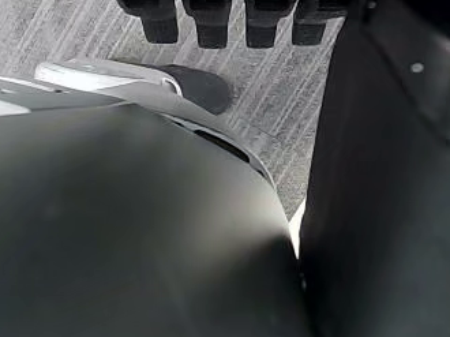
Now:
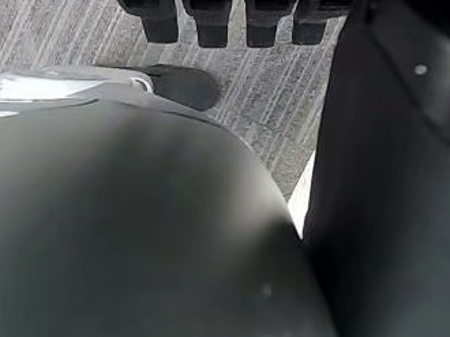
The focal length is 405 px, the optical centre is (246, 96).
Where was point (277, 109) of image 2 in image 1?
[288, 121]
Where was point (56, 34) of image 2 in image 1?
[76, 26]
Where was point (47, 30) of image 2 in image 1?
[67, 21]
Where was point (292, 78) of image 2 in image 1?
[307, 91]
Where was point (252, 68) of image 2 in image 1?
[267, 78]
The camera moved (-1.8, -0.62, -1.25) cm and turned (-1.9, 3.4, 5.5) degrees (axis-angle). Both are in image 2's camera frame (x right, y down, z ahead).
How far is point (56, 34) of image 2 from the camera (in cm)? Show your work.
In image 1: (76, 26)
Lens distortion: small
Corrected for the turn = (76, 26) rotated by (1.9, -3.4, -5.5) degrees = (39, 28)
Parallax in x = 39 − 56 = -17 px
Pixels from centre = 39 − 246 = -207 px
Depth = (focal length × move right − pixels from centre × move ahead) ÷ parallax = (405 × (-1.8) − (-207) × (-1.25)) ÷ (-17) = (-729 − 258.75) ÷ (-17) = -987.75 ÷ (-17) = 58.1 cm
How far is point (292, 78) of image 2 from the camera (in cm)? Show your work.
In image 1: (307, 91)
Lens distortion: small
Corrected for the turn = (307, 91) rotated by (1.9, -3.4, -5.5) degrees = (281, 73)
Parallax in x = 281 − 292 = -11 px
Pixels from centre = 281 − 246 = 35 px
Depth = (focal length × move right − pixels from centre × move ahead) ÷ parallax = (405 × (-1.8) − 35 × (-1.25)) ÷ (-11) = (-729 − (-43.75)) ÷ (-11) = -685.25 ÷ (-11) = 62.3 cm
